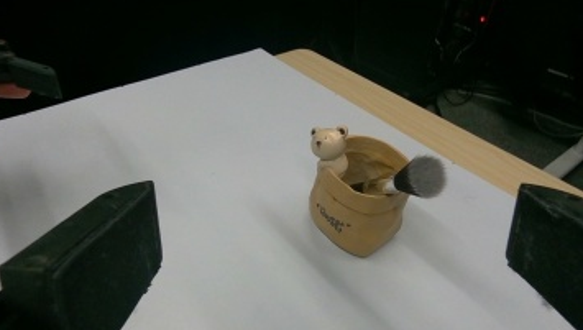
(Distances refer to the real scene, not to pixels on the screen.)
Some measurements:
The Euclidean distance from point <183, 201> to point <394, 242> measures 20.8 centimeters.
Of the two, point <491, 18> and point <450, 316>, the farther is point <491, 18>.
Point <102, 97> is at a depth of 50.4 centimeters.
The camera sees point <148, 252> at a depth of 8.0 centimeters.
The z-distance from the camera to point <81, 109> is 48.1 centimeters.
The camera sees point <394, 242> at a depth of 31.8 centimeters.
